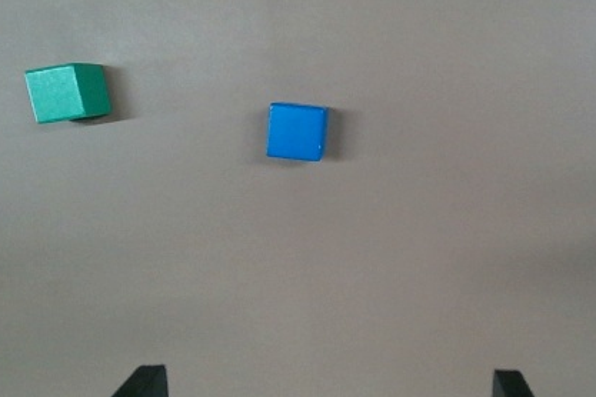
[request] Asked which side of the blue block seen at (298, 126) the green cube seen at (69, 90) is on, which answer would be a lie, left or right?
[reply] right
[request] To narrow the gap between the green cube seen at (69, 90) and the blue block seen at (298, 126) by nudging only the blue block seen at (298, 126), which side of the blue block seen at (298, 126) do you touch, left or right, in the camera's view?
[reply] right
